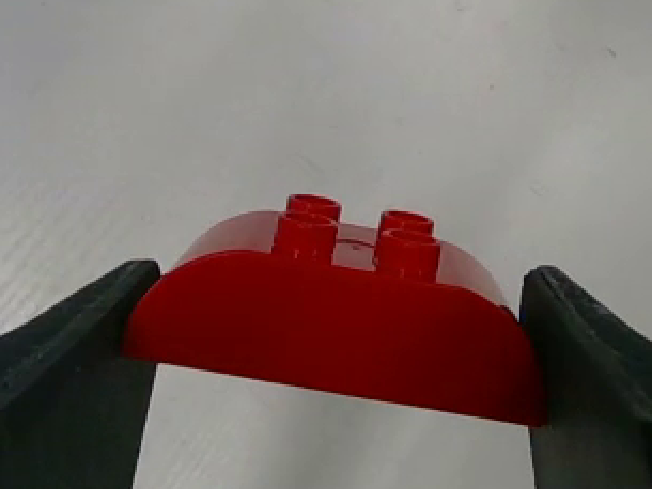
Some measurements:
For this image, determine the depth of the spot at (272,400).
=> 9.3 in
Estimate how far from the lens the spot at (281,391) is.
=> 9.3 in
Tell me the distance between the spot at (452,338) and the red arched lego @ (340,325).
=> 0.6 in
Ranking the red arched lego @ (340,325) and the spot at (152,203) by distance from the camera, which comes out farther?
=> the spot at (152,203)
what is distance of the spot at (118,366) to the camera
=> 5.0 in
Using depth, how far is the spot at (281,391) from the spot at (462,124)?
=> 3.8 in
